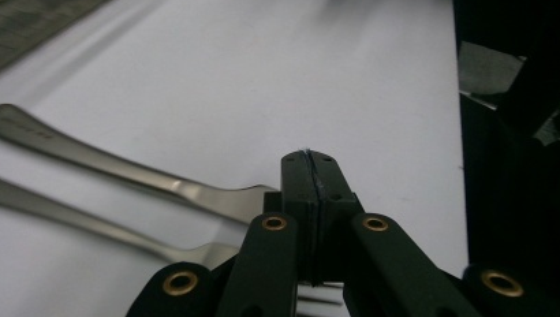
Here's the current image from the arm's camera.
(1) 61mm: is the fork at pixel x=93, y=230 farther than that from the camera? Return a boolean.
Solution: True
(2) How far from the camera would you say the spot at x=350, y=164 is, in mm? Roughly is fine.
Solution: 160mm.
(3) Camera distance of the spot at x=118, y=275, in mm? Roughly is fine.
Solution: 116mm.
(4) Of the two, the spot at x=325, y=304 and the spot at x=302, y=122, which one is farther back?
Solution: The spot at x=302, y=122.
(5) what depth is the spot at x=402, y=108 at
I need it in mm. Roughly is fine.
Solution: 191mm.
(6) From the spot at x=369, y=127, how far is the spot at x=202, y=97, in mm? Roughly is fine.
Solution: 101mm.
